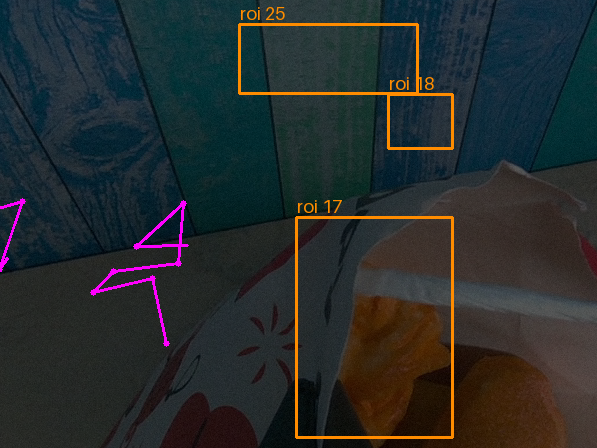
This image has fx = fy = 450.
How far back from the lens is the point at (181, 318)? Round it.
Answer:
15in
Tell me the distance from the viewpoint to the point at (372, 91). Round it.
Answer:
16in
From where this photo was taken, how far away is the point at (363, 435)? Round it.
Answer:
3in
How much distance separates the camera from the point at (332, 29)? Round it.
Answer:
14in
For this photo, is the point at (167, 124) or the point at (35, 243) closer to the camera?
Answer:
the point at (167, 124)
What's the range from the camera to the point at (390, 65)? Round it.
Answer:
15in
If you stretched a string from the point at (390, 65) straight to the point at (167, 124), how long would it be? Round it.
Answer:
8in
